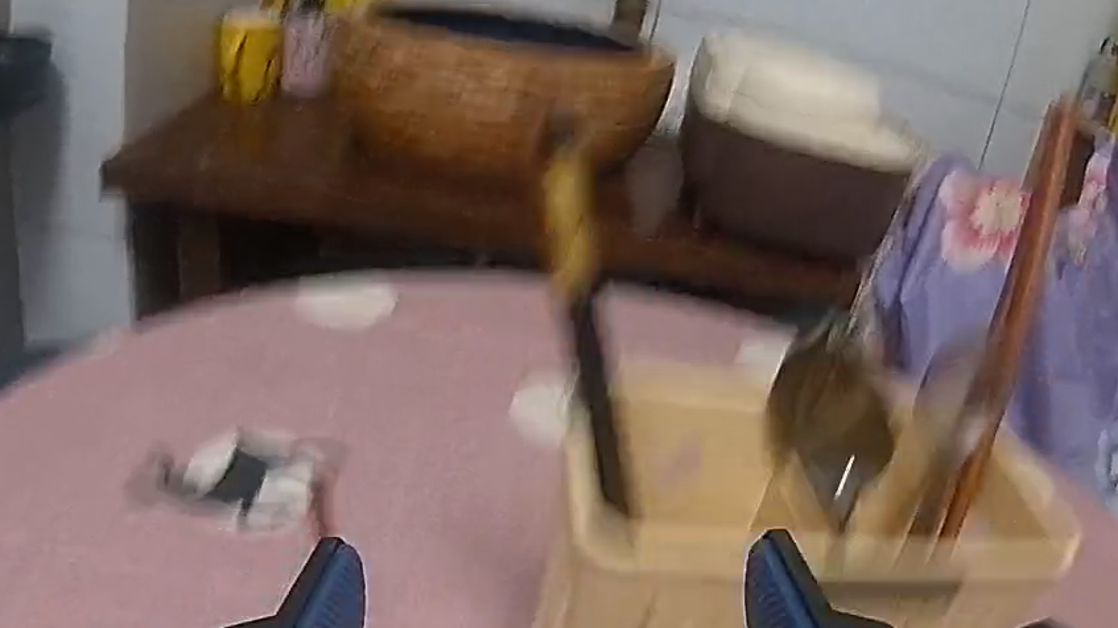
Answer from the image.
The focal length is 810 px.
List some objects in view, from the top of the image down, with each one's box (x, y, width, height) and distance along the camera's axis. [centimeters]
woven brown basin: [334, 3, 340, 178], 73.8 cm
brown wooden chopstick: [936, 99, 140, 442], 22.9 cm
black and yellow utensil: [541, 119, 93, 399], 18.2 cm
metal ladle: [766, 260, 130, 274], 21.4 cm

